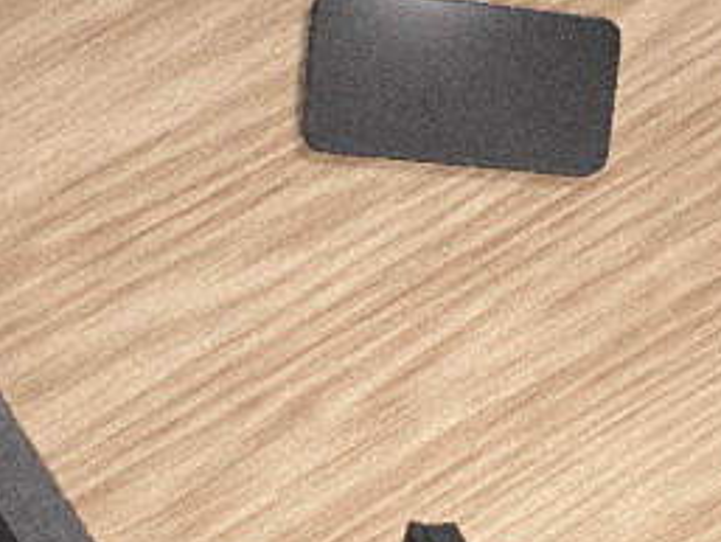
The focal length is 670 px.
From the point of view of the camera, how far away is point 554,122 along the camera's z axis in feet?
1.150

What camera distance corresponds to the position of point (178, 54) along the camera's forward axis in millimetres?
307

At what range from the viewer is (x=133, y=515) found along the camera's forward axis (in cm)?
28.0

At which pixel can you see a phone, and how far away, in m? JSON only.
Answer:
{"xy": [458, 82], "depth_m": 0.337}

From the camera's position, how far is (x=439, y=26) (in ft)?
1.104
